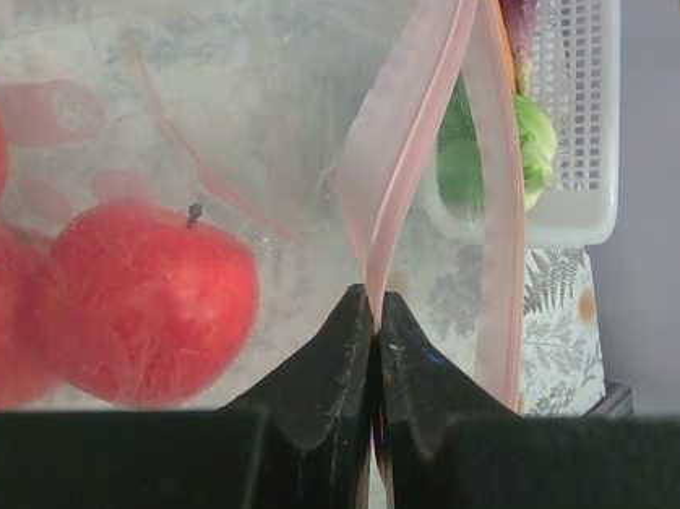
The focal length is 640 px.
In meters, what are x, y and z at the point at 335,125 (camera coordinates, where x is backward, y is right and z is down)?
(-0.455, -0.003, -0.093)

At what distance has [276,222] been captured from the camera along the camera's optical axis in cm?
44.5

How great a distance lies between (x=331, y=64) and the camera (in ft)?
1.472

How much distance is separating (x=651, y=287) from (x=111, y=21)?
0.657m

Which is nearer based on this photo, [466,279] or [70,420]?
[70,420]

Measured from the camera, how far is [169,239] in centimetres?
26.6

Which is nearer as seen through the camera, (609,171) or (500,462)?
(500,462)

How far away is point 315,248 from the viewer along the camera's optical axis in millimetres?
464

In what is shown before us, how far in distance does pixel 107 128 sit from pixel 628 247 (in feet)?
2.036

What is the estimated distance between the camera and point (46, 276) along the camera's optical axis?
0.886 feet

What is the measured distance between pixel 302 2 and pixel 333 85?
6.2 centimetres

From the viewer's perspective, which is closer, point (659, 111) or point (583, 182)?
point (583, 182)

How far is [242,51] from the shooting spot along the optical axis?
0.423m

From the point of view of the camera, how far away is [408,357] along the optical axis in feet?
0.325

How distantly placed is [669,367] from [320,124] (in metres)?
0.568

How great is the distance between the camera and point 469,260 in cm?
58.7

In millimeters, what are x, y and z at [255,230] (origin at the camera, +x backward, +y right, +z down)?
(-434, -56, -16)

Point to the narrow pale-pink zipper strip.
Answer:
(419,106)
